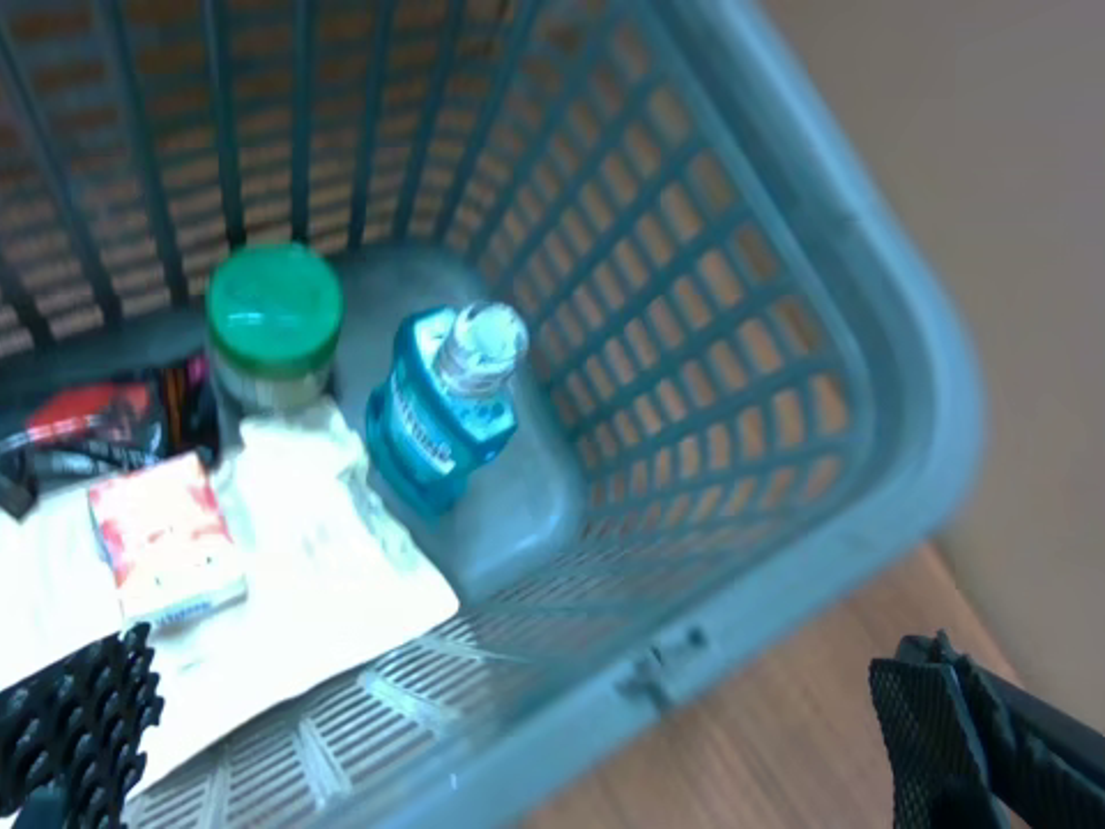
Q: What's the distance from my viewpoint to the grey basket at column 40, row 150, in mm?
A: 288 mm from the camera.
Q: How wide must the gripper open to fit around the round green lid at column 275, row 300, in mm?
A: 63 mm wide.
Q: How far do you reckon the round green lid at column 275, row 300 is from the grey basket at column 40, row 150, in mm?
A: Roughly 113 mm.
